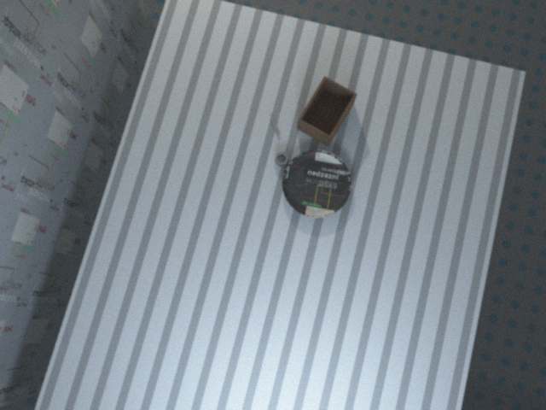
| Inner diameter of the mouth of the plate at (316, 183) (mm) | 139 |
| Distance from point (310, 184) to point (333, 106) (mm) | 174 |
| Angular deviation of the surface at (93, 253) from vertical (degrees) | 90 |
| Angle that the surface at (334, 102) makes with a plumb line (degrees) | 90 |
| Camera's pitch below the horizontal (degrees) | 79 |
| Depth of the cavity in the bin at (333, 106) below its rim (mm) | 50 |
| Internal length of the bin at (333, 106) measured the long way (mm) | 99 |
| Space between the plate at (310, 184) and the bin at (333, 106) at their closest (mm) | 16 |
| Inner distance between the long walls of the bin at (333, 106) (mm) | 66 |
